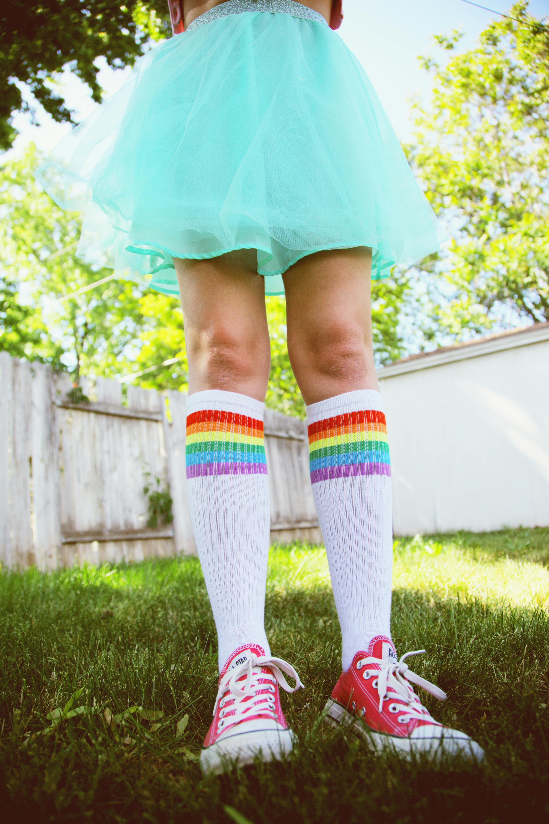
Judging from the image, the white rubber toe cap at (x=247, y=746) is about 8.4 cm long.
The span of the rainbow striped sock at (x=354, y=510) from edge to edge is 8.3 cm.
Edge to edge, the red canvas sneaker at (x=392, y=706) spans 10.2 cm.
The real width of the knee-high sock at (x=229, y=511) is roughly 8.3 cm.
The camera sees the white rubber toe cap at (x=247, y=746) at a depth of 60.5 cm.
